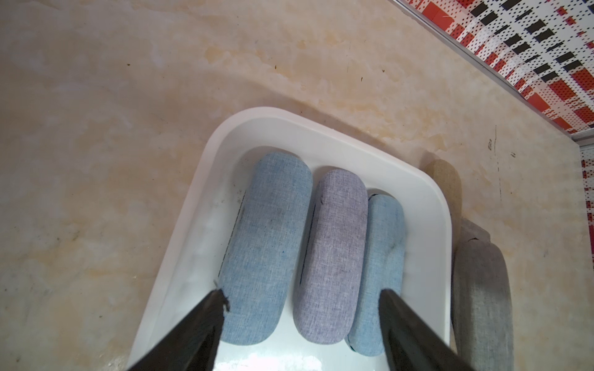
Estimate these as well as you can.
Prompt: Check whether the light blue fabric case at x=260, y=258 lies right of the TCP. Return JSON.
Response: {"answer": false}

